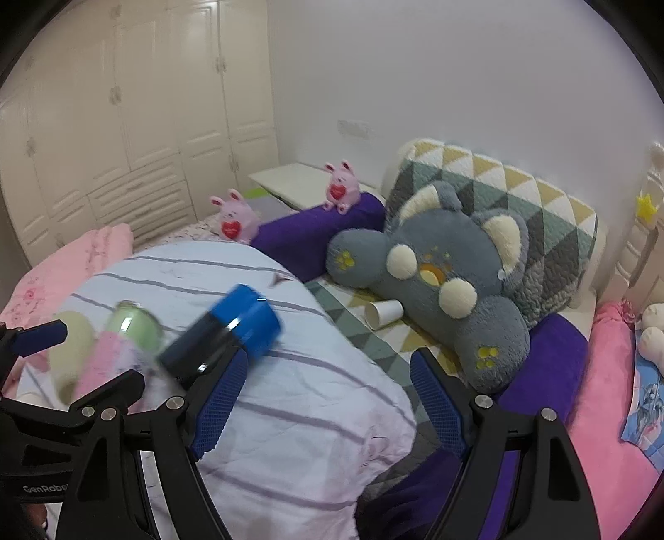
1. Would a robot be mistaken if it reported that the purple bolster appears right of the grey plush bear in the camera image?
yes
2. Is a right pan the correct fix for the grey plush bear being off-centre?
yes
